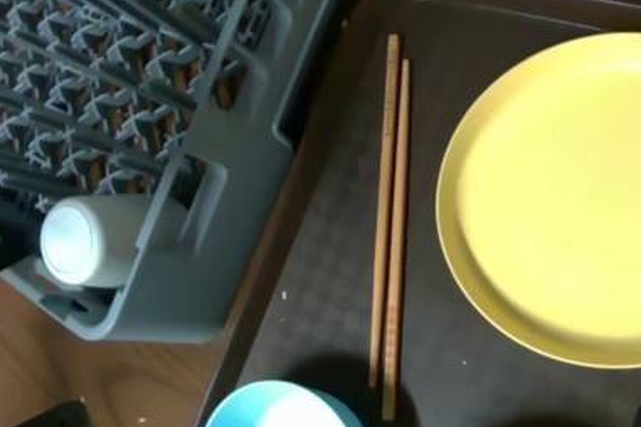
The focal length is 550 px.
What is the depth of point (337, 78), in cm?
39.8
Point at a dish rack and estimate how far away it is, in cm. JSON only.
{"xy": [79, 71], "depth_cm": 47.9}
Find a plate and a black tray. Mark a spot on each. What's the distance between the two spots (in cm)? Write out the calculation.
Plate: pixel (625, 194), depth ≈ 30.9 cm
Black tray: pixel (495, 399), depth ≈ 32.7 cm
Difference in the image plane ≈ 14.0 cm
Depth difference = 32.7 - 30.9 = 1.8 cm
Total distance = √(difference in the image plane² + depth difference²) = √(14.0² + 1.8²) = 14.1 cm
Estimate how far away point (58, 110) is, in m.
0.49
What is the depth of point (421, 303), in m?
0.35
